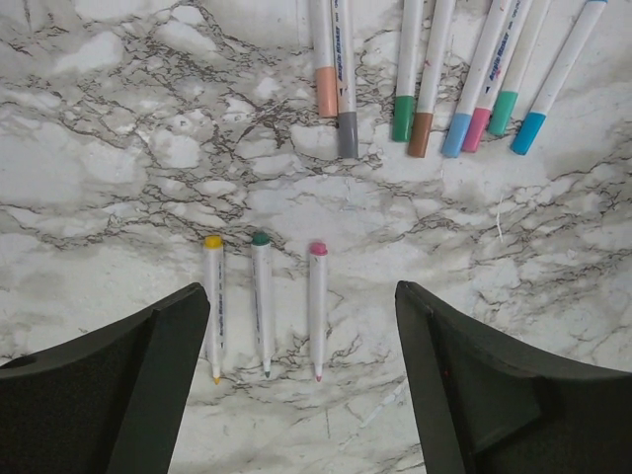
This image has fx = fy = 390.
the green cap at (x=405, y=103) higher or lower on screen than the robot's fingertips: Higher.
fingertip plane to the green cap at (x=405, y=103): 15.8 centimetres.
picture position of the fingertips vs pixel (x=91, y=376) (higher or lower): Higher.
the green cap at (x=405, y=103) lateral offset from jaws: Right 6.7 centimetres.
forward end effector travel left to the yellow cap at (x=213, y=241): 8.5 centimetres.
